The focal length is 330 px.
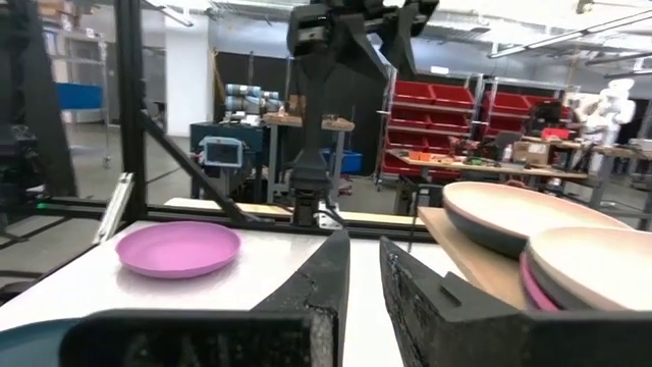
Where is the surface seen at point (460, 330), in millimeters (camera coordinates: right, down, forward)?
(21, 23, 51)

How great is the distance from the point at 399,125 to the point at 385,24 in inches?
135.46

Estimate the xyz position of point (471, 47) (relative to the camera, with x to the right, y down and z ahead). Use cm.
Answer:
(202.7, -193.2, 458.8)

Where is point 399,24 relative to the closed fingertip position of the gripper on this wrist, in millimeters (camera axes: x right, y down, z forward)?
(72, -199, 261)

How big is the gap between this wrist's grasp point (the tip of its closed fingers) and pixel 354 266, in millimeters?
494

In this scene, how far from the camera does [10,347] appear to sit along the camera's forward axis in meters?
0.320

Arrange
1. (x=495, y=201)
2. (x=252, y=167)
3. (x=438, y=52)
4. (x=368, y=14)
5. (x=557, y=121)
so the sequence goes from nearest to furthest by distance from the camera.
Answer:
(x=368, y=14)
(x=495, y=201)
(x=252, y=167)
(x=557, y=121)
(x=438, y=52)

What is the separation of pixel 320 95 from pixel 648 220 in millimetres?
3937

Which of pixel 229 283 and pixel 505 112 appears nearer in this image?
pixel 229 283

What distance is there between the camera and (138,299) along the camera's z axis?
426mm

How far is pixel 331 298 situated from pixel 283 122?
2723mm

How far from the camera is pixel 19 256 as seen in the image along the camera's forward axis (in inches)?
77.73

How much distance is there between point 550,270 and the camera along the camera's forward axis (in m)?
0.182

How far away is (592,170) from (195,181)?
12.302 feet

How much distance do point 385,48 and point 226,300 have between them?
15.37 inches

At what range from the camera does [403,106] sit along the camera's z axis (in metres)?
3.742

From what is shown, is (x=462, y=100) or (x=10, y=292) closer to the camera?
(x=10, y=292)

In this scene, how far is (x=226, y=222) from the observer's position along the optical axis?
0.686 m

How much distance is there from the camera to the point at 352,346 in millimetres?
389

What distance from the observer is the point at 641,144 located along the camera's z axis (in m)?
2.931

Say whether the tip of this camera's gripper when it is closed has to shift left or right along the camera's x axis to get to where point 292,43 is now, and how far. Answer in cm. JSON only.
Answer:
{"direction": "left", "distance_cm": 4.8}

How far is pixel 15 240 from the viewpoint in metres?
2.133

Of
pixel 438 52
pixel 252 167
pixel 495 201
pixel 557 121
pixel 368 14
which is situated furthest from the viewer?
pixel 438 52

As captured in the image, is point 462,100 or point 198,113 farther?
point 198,113

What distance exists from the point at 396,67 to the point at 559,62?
17.952ft

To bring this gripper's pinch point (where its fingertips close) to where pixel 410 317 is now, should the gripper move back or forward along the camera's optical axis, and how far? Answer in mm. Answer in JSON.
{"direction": "back", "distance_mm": 35}

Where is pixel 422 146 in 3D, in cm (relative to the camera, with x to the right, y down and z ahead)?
(109.5, -44.0, 378.4)
